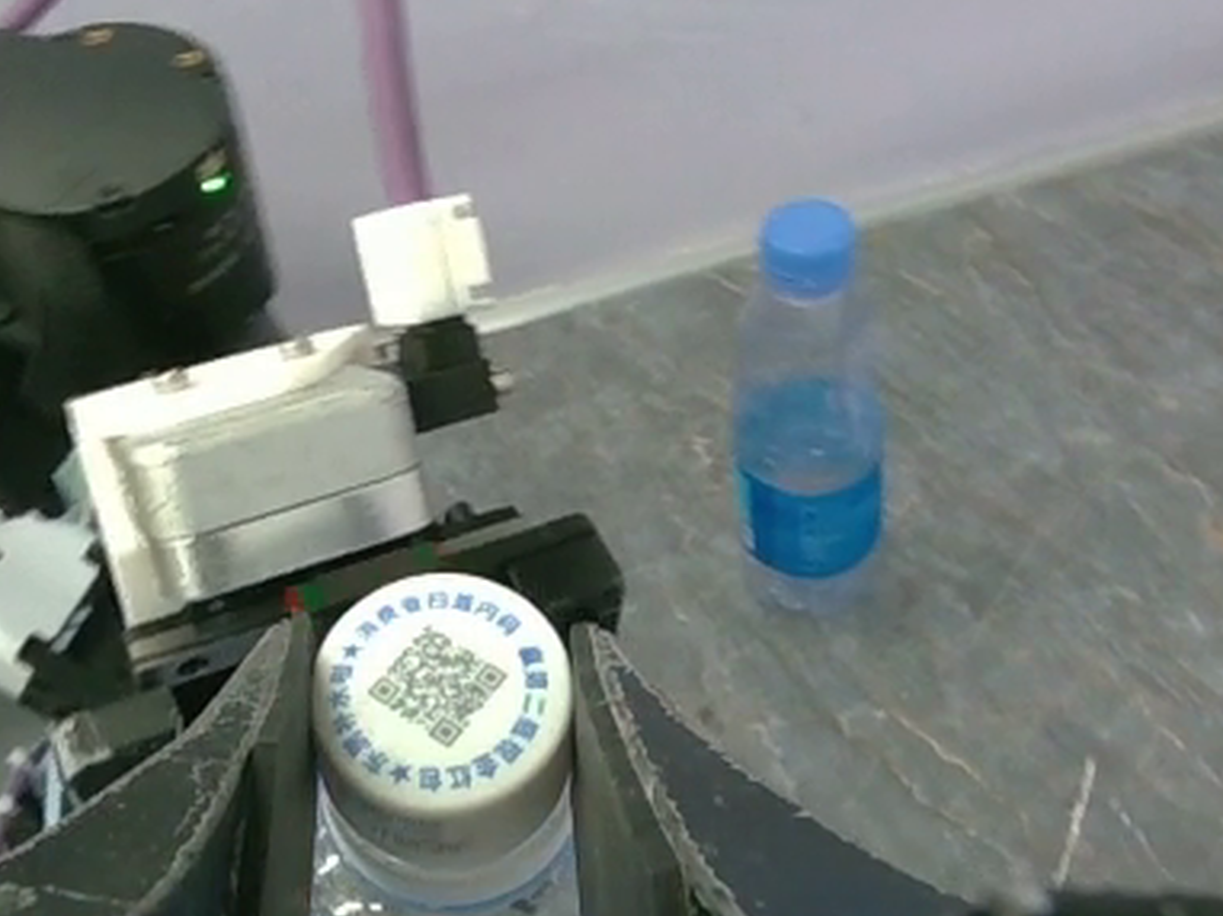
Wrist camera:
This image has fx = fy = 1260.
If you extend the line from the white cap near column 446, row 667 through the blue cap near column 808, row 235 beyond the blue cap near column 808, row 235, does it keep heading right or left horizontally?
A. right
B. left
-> A.
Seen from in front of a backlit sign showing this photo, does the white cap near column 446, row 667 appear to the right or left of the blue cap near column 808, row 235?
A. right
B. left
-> B.
